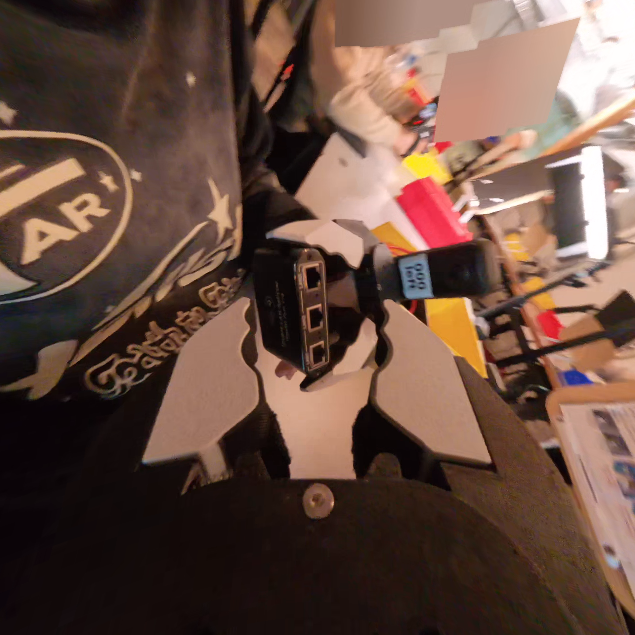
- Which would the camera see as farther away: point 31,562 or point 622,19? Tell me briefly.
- Depth comparison of point 31,562 and point 622,19: the farther is point 622,19.
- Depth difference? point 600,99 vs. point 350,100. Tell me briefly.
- Relative to the camera, point 600,99 is deeper than point 350,100 by 326.0 centimetres.
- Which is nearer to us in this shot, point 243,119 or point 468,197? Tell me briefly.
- In the depth comparison of point 243,119 and point 468,197, the closer one is point 243,119.
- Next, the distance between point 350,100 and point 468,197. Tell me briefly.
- distance from point 350,100 to point 468,197 is roughly 67.9 centimetres
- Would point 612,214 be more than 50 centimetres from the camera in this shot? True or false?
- True.
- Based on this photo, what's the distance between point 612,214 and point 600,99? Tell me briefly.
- Measured point to point, point 612,214 and point 600,99 are 576.5 centimetres apart.
